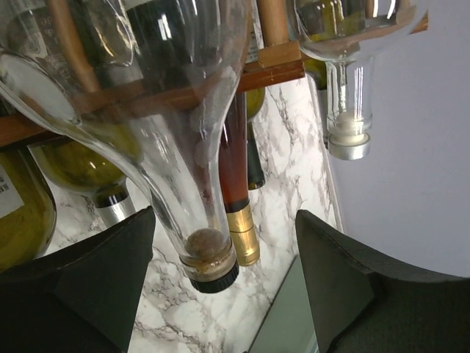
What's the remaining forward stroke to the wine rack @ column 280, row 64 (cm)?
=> 5.0 cm
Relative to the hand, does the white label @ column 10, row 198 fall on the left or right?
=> left
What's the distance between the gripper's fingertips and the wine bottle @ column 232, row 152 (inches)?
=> 3.3 in
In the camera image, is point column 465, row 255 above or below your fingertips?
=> below
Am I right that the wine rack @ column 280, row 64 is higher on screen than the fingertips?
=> yes
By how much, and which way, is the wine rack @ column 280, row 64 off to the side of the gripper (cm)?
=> right 2.7 cm
